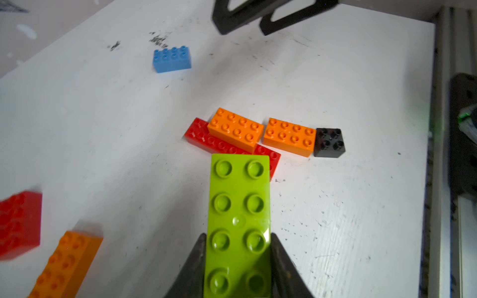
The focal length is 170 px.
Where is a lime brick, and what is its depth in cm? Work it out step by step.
Pixel: (238, 206)
Endpoints: (208, 225), (270, 225)
Size in pixels = 270 - 208 = 62 px
Actual size: about 3.1 cm
Distance from the camera = focal length * actual size / size in pixels = 170 * 3.1 / 62 = 8.5 cm
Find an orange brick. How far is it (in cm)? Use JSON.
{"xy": [64, 265], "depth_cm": 16.6}
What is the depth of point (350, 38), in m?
0.32
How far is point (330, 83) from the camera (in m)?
0.28
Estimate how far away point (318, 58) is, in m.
0.31
